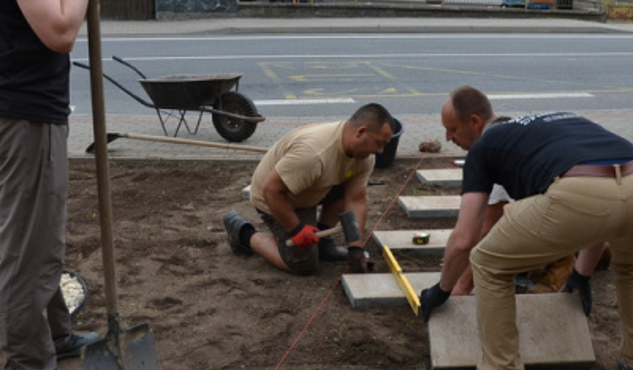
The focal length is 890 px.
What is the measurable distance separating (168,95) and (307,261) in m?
3.24

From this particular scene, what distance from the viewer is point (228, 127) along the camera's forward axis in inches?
321

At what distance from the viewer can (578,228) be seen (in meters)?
3.28

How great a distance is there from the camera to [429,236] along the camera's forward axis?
5.46m

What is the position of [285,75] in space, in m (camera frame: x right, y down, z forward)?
(-0.44, -1.59, 12.84)

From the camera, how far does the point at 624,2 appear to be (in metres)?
26.8

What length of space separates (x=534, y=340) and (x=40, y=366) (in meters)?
2.05

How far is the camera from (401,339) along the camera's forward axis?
4.22 meters

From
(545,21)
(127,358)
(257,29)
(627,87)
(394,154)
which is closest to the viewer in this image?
(127,358)

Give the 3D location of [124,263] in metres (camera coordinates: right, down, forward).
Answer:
(-1.08, 0.44, 5.11)

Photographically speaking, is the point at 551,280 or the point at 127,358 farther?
the point at 551,280

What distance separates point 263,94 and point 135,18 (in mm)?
11493

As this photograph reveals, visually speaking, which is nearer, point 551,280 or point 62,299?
point 62,299

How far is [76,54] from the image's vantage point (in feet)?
47.9

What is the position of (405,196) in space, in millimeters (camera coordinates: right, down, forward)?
(646, 85, 6432)

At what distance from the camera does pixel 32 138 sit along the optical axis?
3089 millimetres

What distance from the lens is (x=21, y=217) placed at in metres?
3.16

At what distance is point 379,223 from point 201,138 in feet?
9.67

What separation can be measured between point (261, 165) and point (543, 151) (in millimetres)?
2069

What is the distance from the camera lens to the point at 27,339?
3.30 metres

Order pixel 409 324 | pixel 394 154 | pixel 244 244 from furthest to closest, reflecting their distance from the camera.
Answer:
pixel 394 154
pixel 244 244
pixel 409 324

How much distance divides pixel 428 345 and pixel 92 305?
1.68 meters

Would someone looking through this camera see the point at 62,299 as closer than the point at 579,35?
Yes
